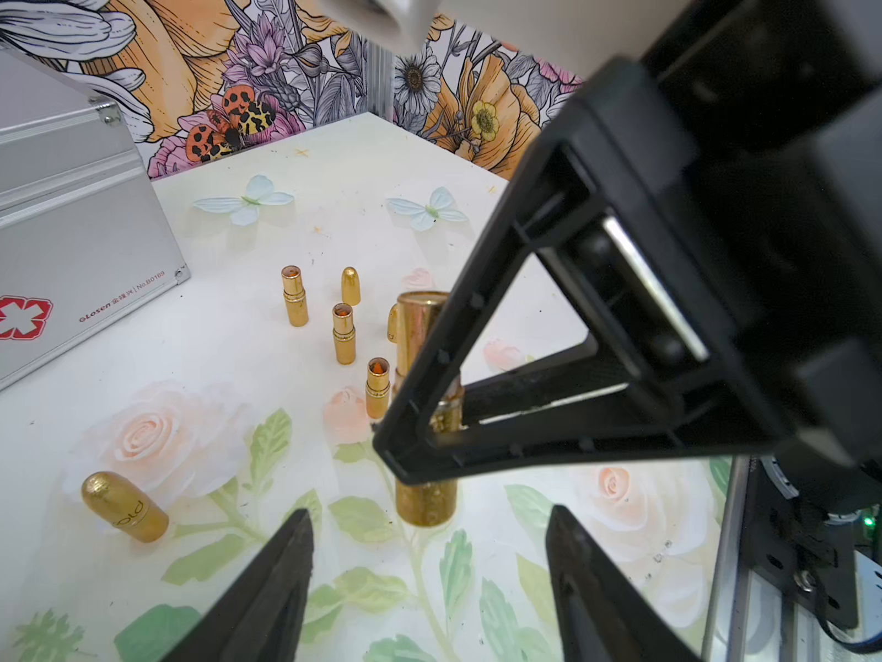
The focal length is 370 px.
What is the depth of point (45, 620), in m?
0.214
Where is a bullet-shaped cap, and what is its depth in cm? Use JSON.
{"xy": [351, 283], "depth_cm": 38.2}
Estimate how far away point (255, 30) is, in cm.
54.6
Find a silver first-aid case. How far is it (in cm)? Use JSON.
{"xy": [46, 246], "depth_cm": 27.7}
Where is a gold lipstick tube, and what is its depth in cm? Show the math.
Position in the image: (292, 274)
Edges: (290, 265), (298, 326)
Apparent size = sqrt((298 - 290)^2 + (326 - 265)^2) = 62 px
Real size ≈ 5.9 cm
Depth = focal length * real size / apparent size = 370 * 5.9 / 62 = 35.2 cm
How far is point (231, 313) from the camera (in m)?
0.374
